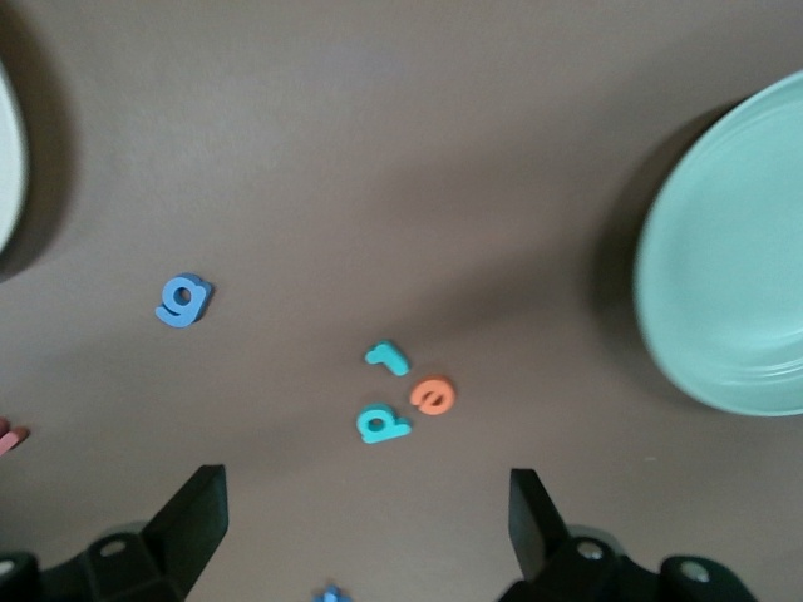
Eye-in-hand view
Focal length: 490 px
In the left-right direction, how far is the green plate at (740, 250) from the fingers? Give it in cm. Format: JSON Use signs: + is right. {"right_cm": 21.1}
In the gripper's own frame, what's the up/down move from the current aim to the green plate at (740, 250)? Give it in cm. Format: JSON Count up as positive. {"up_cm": 7.6}
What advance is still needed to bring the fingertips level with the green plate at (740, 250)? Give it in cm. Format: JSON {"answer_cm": 12.9}
